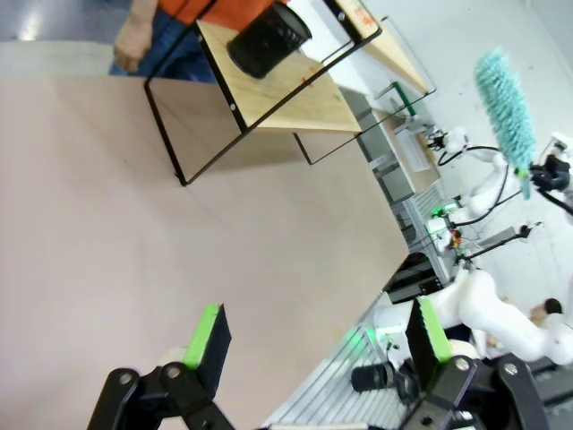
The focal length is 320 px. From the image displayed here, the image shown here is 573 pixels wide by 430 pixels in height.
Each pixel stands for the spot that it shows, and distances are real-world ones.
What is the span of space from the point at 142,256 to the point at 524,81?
14.209 feet

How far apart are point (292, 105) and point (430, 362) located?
46.8cm

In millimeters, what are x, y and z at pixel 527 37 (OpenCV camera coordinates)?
(2995, -2266, 2726)

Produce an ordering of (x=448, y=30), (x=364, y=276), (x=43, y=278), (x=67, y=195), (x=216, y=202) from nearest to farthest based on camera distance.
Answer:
(x=43, y=278) → (x=67, y=195) → (x=216, y=202) → (x=364, y=276) → (x=448, y=30)

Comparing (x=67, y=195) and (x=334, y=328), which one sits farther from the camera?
(x=334, y=328)

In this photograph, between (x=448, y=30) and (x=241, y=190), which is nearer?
(x=241, y=190)

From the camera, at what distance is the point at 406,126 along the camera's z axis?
6.976ft

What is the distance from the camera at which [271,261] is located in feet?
1.867

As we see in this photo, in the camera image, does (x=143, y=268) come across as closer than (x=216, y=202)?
Yes

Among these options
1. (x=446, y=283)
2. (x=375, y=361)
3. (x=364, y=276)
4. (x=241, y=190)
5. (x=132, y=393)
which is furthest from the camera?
(x=446, y=283)

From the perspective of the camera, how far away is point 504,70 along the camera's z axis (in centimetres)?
49.2

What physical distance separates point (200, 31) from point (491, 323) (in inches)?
37.33

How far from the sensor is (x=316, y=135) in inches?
35.61

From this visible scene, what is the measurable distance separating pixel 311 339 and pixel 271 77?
0.458m

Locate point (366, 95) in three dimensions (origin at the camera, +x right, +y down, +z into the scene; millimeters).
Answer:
(512, -796, 1930)

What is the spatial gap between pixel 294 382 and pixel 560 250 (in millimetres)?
4111

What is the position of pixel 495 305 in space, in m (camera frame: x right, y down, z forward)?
(0.578, 0.238, 0.745)

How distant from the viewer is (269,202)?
629 mm

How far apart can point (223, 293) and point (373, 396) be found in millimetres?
680

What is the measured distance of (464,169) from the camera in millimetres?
3445

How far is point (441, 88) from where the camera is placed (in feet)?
11.468

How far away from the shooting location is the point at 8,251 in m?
0.258

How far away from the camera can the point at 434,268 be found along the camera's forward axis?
1.962 m
